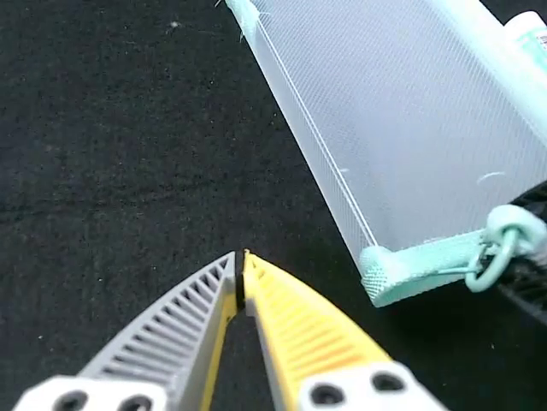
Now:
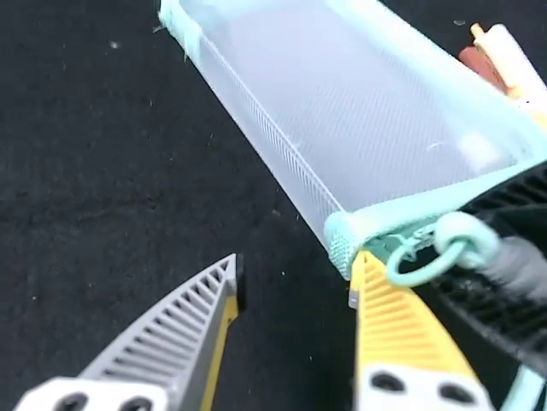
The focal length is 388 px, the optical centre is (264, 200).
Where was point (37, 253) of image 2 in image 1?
[102, 237]
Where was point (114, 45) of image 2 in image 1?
[175, 24]
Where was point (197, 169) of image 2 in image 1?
[261, 149]
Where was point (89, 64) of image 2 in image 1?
[149, 48]
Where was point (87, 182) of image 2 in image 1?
[150, 166]
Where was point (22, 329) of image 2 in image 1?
[89, 313]
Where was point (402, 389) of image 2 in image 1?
on the gripper
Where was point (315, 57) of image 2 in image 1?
[387, 25]
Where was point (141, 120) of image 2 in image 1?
[202, 101]
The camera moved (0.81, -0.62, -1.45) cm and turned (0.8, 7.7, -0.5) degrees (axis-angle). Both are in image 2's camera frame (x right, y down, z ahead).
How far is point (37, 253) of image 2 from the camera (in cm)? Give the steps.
In image 1: (102, 237)
Lens distortion: small
Corrected for the turn = (102, 237) rotated by (-0.8, -7.7, 0.5) degrees = (36, 243)
Shift in y = 243 − 253 = -10 px
Pixels from centre = 243 − 200 = 43 px
Depth = (focal length × move down − pixels from centre × move ahead) ÷ shift = (388 × (-0.62) − 43 × (-1.45)) ÷ (-10) = (-240.56 − (-62.35)) ÷ (-10) = -178.21 ÷ (-10) = 17.8 cm
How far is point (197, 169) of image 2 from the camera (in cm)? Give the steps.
In image 1: (261, 149)
Lens distortion: small
Corrected for the turn = (261, 149) rotated by (-0.8, -7.7, 0.5) degrees = (209, 154)
Shift in y = 154 − 169 = -15 px
Pixels from centre = 154 − 200 = -46 px
Depth = (focal length × move down − pixels from centre × move ahead) ÷ shift = (388 × (-0.62) − (-46) × (-1.45)) ÷ (-15) = (-240.56 − 66.7) ÷ (-15) = -307.26 ÷ (-15) = 20.5 cm
